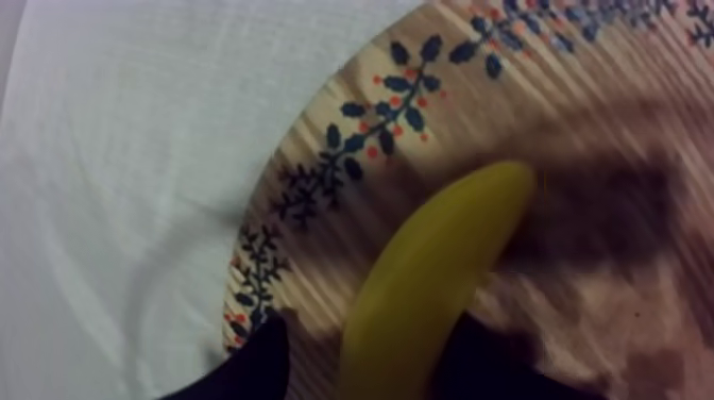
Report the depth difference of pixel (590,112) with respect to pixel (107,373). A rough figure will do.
Something like -11 cm.
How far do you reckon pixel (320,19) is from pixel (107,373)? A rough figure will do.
Close to 25 cm.
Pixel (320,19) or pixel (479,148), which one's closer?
Pixel (479,148) is the nearer one.
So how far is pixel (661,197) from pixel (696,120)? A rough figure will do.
3 cm
